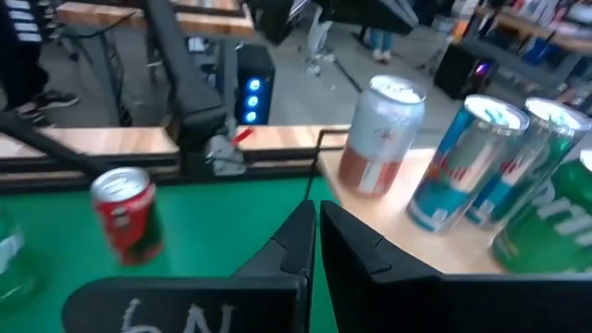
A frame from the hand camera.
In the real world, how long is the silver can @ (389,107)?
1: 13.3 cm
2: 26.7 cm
1
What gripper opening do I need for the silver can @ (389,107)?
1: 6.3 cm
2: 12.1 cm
1
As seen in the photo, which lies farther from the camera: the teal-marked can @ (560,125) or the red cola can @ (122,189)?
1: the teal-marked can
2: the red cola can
2
